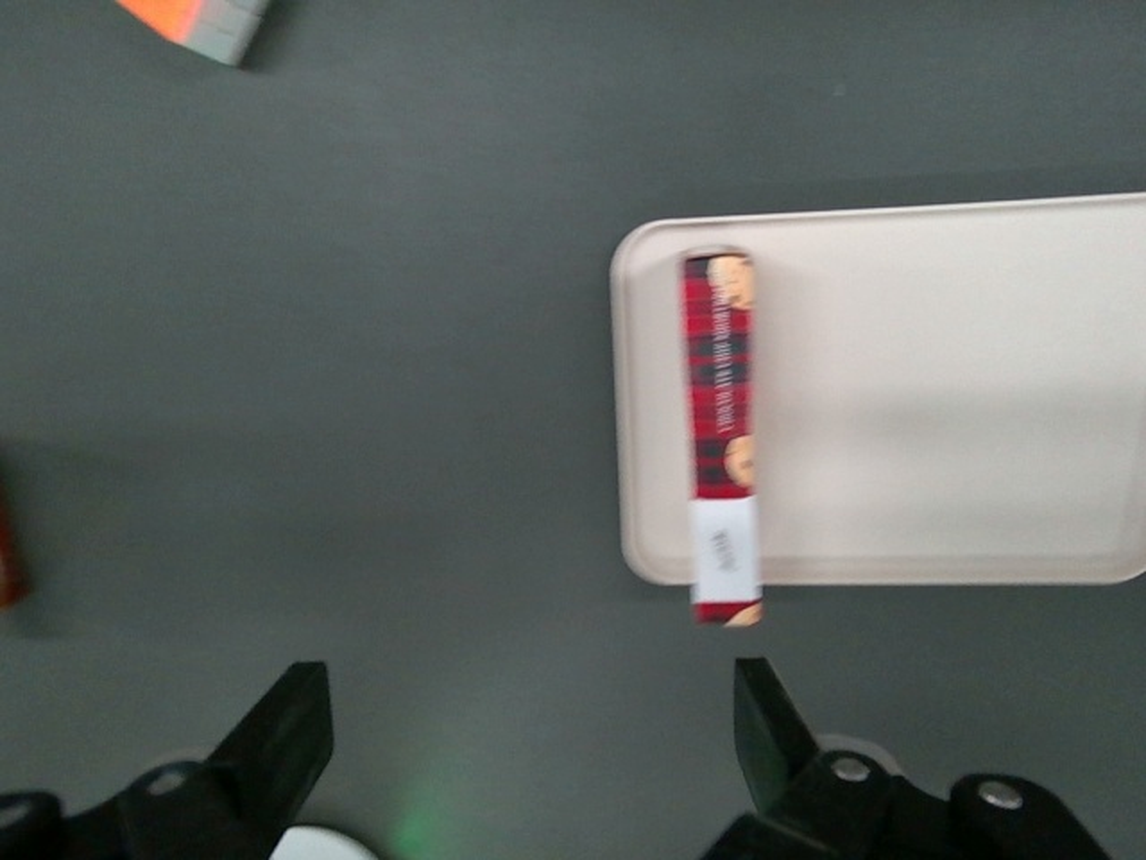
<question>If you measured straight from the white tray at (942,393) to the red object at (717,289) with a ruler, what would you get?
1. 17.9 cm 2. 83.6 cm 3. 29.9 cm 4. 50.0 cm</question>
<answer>1</answer>
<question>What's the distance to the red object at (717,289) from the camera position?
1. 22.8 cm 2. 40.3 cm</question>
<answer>2</answer>
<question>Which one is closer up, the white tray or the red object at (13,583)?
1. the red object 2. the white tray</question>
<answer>2</answer>
